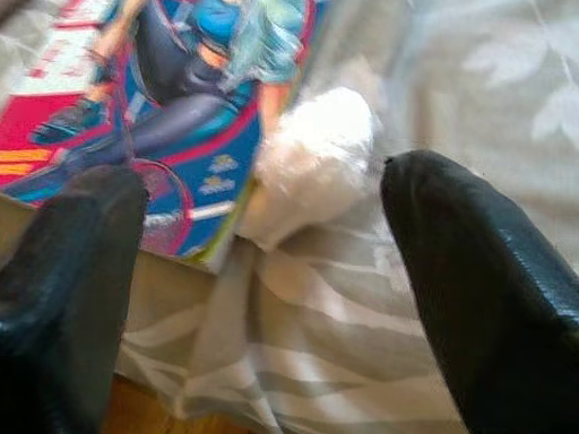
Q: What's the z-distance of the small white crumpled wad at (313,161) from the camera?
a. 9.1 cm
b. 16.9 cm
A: b
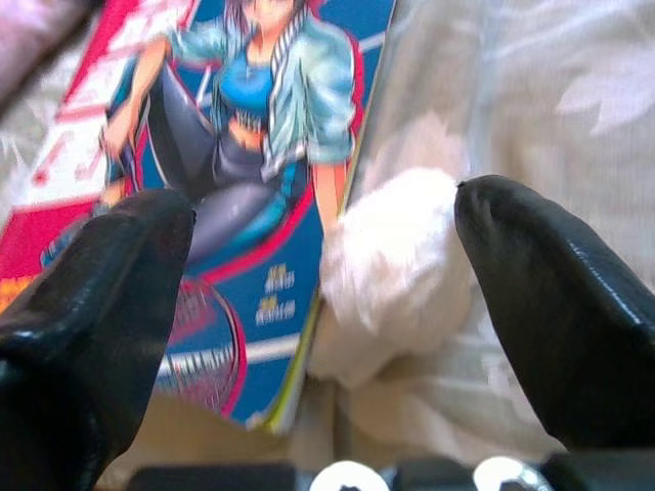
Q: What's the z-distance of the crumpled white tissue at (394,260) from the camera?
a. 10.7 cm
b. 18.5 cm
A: a
